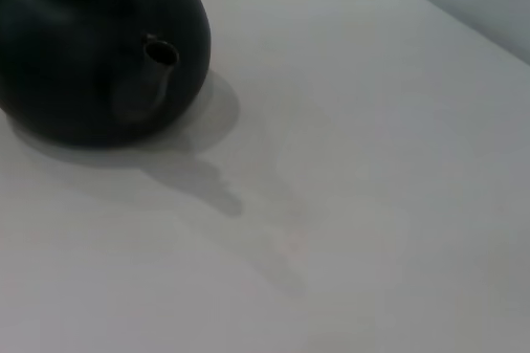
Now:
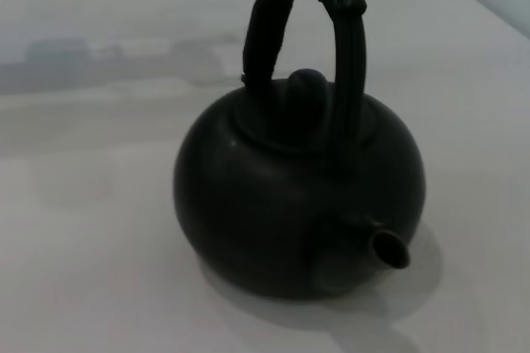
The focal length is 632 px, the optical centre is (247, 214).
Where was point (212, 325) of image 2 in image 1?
[29, 175]
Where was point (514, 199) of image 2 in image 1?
[300, 54]
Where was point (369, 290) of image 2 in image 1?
[175, 134]
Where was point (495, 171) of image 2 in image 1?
[284, 35]
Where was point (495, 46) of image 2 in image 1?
out of view
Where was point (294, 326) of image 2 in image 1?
[109, 167]
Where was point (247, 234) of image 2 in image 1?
[45, 76]
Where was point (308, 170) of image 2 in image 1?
[92, 7]
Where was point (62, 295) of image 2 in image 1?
out of view
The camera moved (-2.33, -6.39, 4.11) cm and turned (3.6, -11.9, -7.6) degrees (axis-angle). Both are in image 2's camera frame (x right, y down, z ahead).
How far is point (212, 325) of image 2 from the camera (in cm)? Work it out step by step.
Match in image 1: (29, 175)
Lens distortion: small
With the camera's turn undone = (29, 175) rotated by (-3.6, 11.9, 7.6) degrees = (172, 197)
Disparity in y = 197 − 325 = -128 px
Pixels from centre = 197 − 214 = -17 px
Depth = (focal length × move down − pixels from centre × move ahead) ÷ disparity = (632 × (-6.39) − (-17) × 4.11) ÷ (-128) = (-4038.48 − (-69.87)) ÷ (-128) = -3968.61 ÷ (-128) = 31.0 cm
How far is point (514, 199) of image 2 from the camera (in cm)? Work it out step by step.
Match in image 1: (300, 54)
Lens distortion: small
With the camera's turn undone = (300, 54) rotated by (-3.6, 11.9, 7.6) degrees = (454, 107)
Disparity in y = 107 − 199 = -92 px
Pixels from centre = 107 − 214 = -107 px
Depth = (focal length × move down − pixels from centre × move ahead) ÷ disparity = (632 × (-6.39) − (-107) × 4.11) ÷ (-92) = (-4038.48 − (-439.77)) ÷ (-92) = -3598.71 ÷ (-92) = 39.1 cm
